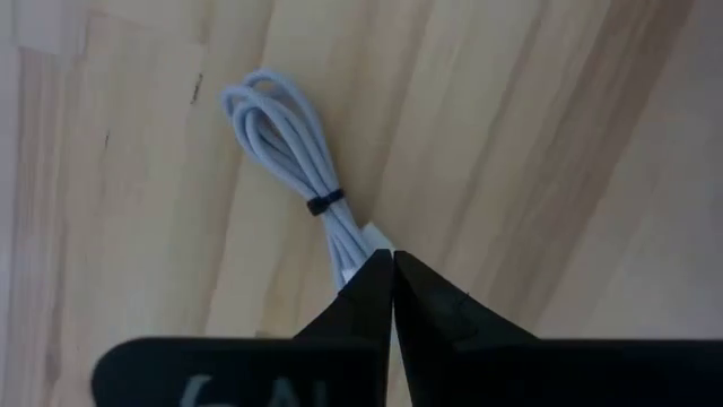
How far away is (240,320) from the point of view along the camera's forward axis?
16.2 cm

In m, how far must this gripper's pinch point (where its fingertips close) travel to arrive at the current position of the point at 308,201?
0.047

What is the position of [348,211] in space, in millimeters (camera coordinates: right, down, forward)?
(-6, 2, 143)

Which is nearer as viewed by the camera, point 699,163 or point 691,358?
point 691,358

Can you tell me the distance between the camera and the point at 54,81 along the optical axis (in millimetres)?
142

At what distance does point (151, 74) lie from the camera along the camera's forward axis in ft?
0.459

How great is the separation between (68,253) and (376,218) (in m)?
0.136

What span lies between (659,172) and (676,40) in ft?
0.156

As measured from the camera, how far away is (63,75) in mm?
141

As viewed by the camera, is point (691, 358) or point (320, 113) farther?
point (320, 113)

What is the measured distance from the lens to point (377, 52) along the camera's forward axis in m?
0.135

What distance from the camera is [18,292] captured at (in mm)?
164

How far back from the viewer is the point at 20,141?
14.8cm

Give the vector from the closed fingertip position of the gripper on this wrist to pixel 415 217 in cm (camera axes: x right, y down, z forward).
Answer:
(1.0, -1.5, 3.9)

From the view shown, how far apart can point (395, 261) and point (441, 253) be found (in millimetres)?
60

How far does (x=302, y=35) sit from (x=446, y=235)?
9.5cm

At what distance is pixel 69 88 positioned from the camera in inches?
5.60

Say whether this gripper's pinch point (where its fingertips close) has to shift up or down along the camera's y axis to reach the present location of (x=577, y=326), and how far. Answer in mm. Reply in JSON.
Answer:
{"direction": "down", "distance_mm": 32}

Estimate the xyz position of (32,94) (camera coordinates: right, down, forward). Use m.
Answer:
(-0.132, -0.045, 0.143)

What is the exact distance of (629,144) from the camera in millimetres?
138

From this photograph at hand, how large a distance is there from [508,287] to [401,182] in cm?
6.4

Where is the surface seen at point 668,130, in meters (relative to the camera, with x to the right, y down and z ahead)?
(0.115, -0.029, 0.136)

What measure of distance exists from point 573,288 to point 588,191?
0.136 feet

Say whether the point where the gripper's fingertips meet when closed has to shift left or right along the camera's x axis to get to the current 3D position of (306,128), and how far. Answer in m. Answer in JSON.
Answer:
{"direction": "left", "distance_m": 0.032}
